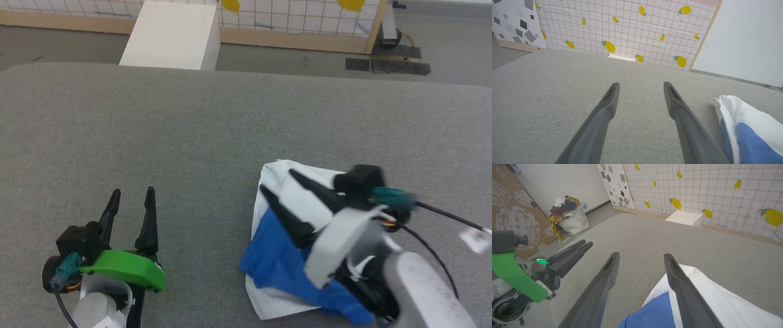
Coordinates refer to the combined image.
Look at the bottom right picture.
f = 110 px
Q1. Which one is farther, camera-wise: the heaped laundry basket @ (571, 220) or the surface at (587, 317)?
A1. The heaped laundry basket @ (571, 220)

Q2. Which lies at a shorter distance from the camera: the surface at (670, 297) or the white box @ (684, 217)?
A2. The surface at (670, 297)

Q3. Is it the case that the surface at (706, 249) lies farther from the camera than the surface at (640, 186)? True or false?
A3. False

